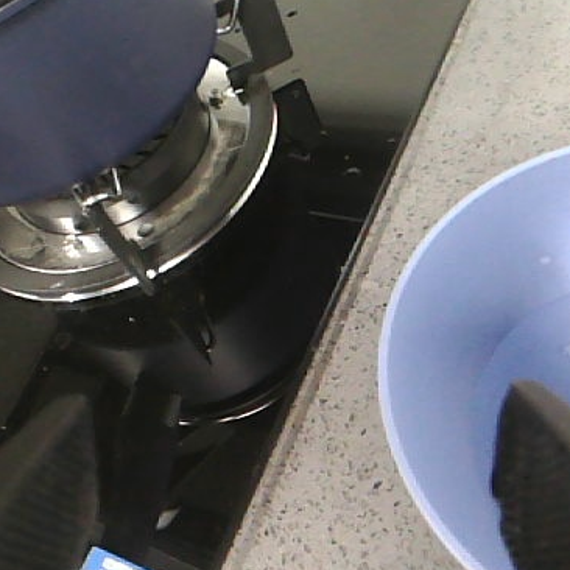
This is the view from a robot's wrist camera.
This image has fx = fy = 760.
Input: how should u move the fingers to reach the pot located at (2, 35) (side, height, depth)
Use m. Round it.
Output: 0.09 metres to the left, then 0.04 metres up, then 0.16 metres forward
